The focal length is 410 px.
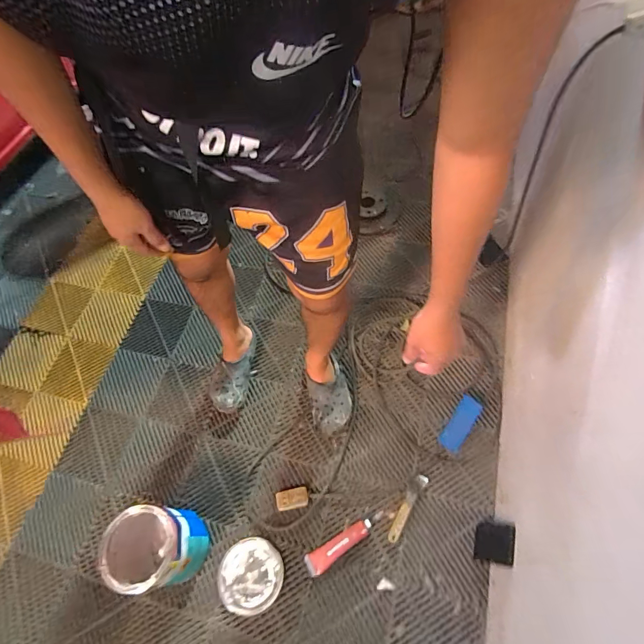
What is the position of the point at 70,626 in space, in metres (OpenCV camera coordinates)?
(-0.572, 0.693, 0.926)

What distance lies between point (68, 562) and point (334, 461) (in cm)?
69.6

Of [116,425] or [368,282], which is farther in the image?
[368,282]

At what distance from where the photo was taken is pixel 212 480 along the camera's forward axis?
1.08m

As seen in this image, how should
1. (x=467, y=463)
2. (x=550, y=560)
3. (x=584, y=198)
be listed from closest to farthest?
(x=550, y=560) < (x=584, y=198) < (x=467, y=463)

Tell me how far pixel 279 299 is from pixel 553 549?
964 mm

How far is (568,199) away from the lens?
88.3cm

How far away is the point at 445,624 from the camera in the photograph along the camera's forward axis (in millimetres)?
867

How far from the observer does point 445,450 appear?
104.1cm

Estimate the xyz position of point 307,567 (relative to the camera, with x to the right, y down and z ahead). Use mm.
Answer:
(-34, 576, 958)

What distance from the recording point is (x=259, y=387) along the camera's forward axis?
3.898 feet

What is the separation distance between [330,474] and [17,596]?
2.603 ft

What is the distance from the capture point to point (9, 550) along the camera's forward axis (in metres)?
1.03

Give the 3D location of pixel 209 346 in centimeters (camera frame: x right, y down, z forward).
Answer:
(-34.8, 7.5, 125.9)

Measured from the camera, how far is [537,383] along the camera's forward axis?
866mm

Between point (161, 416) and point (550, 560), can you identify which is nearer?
point (550, 560)

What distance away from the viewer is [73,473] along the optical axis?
111.8 cm

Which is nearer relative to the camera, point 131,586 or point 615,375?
point 615,375

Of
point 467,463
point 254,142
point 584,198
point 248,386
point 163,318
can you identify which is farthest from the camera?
point 163,318

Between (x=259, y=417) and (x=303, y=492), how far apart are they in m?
0.24

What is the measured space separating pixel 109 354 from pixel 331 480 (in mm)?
792

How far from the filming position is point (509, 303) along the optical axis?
118.6cm

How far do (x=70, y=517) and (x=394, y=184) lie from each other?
141.5cm
